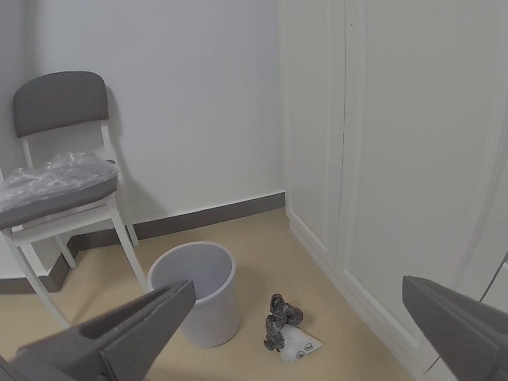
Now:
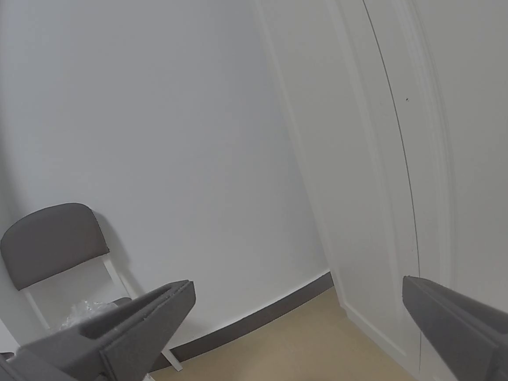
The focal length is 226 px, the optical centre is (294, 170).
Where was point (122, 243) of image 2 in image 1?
[120, 115]
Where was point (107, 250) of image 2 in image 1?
[107, 117]
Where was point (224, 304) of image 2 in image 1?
[190, 193]
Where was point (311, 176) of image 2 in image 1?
[287, 89]
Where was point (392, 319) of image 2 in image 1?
[321, 212]
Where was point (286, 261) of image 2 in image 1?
[250, 169]
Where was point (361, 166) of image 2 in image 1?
[320, 74]
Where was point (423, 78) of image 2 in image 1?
[361, 12]
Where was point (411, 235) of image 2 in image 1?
[341, 122]
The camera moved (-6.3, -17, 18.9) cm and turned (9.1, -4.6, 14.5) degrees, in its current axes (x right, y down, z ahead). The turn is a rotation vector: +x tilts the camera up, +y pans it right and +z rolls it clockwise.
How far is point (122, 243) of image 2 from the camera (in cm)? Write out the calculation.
In image 1: (120, 115)
Lens distortion: too large to triangulate
Depth by eye: about 65.5 cm
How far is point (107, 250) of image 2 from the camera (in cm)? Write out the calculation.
In image 1: (107, 117)
Lens distortion: too large to triangulate
Depth by eye: about 58.4 cm
